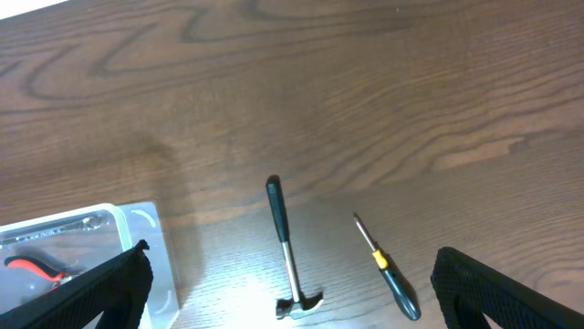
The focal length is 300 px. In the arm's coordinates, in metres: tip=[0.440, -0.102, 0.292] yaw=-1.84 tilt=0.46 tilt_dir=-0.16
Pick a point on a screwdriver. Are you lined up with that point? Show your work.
Screwdriver: pixel (404, 297)
Spot straight below the gripper: (302, 195)
Offset right in the image ~ 0.131 m
Offset up in the image ~ -0.127 m
Image right, in the arm's axes = (cos(yaw), sin(yaw)) = (cos(-1.84), sin(-1.84)) = (-0.266, -0.964)
Image up, in the arm's axes = (-sin(yaw), cos(yaw)) = (0.964, -0.266)
Move = offset right * image right + offset up * image up = 0.131 * (-0.266, -0.964) + (-0.127) * (0.964, -0.266) = (-0.157, -0.093) m
Goal = tip + move = (0.440, -0.102) + (-0.157, -0.093) = (0.283, -0.195) m
Distance to move = sqrt((-0.157)**2 + (-0.093)**2) = 0.182 m
Lined up (within 0.02 m)? 0.182 >= 0.02, so no
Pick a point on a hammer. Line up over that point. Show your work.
Hammer: pixel (297, 307)
Spot straight below the gripper: (302, 195)
Offset right in the image ~ -0.006 m
Offset up in the image ~ -0.148 m
Image right, in the arm's axes = (cos(yaw), sin(yaw)) = (cos(-1.84), sin(-1.84)) = (-0.266, -0.964)
Image up, in the arm's axes = (-sin(yaw), cos(yaw)) = (0.964, -0.266)
Move = offset right * image right + offset up * image up = -0.006 * (-0.266, -0.964) + (-0.148) * (0.964, -0.266) = (-0.141, 0.045) m
Goal = tip + move = (0.440, -0.102) + (-0.141, 0.045) = (0.299, -0.057) m
Distance to move = sqrt((-0.141)**2 + 0.045**2) = 0.148 m
Lined up before moving (within 0.02 m)? 0.148 >= 0.02, so no
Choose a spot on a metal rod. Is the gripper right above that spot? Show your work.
Metal rod: pixel (290, 268)
Spot straight below the gripper: (302, 195)
Offset right in the image ~ -0.015 m
Offset up in the image ~ -0.097 m
Image right, in the arm's axes = (cos(yaw), sin(yaw)) = (cos(-1.84), sin(-1.84)) = (-0.266, -0.964)
Image up, in the arm's axes = (-sin(yaw), cos(yaw)) = (0.964, -0.266)
Move = offset right * image right + offset up * image up = -0.015 * (-0.266, -0.964) + (-0.097) * (0.964, -0.266) = (-0.090, 0.040) m
Goal = tip + move = (0.440, -0.102) + (-0.090, 0.040) = (0.350, -0.062) m
Distance to move = sqrt((-0.090)**2 + 0.040**2) = 0.098 m
Lined up (within 0.02 m)? 0.098 >= 0.02, so no
